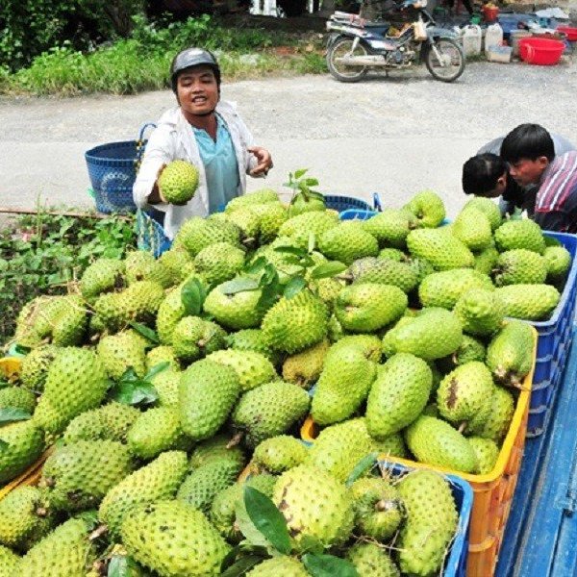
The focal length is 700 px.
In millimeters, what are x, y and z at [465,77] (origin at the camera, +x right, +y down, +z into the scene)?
(2923, -3477, 11555)

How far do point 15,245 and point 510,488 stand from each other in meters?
4.39

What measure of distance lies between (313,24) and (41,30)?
595cm

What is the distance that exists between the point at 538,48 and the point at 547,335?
1150 cm

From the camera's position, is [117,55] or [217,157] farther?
[117,55]

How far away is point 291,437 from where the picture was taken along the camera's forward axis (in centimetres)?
183

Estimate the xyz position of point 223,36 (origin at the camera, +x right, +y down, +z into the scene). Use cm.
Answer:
(-116, -452, 1255)

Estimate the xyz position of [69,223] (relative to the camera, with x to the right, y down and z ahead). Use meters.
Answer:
(-1.72, -0.51, 5.50)

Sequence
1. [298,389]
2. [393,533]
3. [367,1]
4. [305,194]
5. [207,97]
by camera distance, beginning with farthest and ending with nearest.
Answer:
[367,1]
[207,97]
[305,194]
[298,389]
[393,533]

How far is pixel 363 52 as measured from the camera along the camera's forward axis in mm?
11359

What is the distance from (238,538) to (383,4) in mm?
13514

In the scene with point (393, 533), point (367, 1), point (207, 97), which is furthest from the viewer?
point (367, 1)

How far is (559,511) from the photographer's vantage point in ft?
7.08

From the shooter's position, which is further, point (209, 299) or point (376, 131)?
point (376, 131)

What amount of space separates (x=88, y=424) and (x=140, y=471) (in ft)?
0.74

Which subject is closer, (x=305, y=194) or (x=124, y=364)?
(x=124, y=364)

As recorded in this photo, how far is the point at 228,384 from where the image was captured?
6.19ft

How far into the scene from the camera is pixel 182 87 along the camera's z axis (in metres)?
3.80

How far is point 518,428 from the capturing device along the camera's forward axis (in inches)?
73.4

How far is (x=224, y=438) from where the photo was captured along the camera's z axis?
189cm

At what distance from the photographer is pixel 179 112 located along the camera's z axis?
3.92m

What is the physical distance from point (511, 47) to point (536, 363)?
11.9 m

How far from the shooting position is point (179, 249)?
8.89 feet
